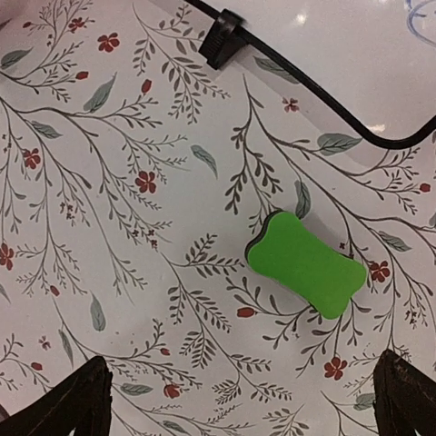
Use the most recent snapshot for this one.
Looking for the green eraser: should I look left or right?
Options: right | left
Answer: right
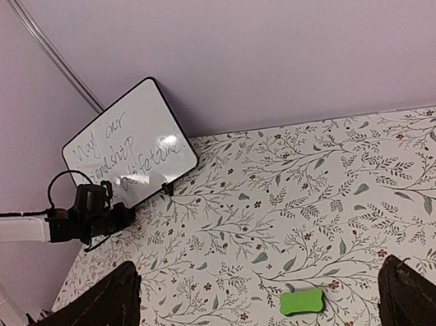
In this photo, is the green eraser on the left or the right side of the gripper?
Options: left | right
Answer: right
